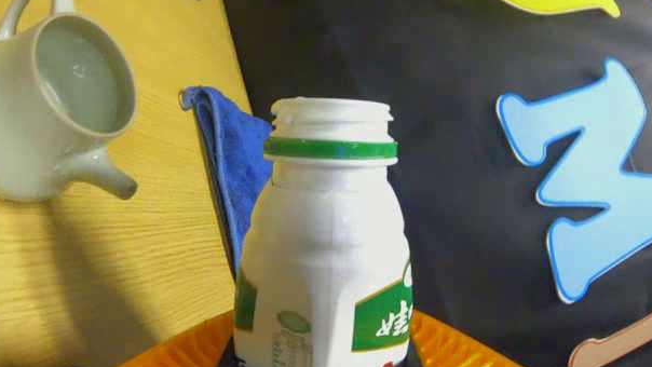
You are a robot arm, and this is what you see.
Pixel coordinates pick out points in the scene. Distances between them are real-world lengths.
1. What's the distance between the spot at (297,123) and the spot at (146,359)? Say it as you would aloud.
Ten centimetres
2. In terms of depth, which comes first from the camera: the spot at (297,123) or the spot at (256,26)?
The spot at (297,123)
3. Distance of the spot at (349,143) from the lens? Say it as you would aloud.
Nine centimetres
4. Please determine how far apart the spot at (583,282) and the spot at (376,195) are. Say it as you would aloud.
Fifty-four centimetres
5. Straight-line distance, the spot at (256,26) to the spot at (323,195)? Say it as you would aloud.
Fifty-five centimetres
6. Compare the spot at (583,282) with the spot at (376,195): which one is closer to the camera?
The spot at (376,195)
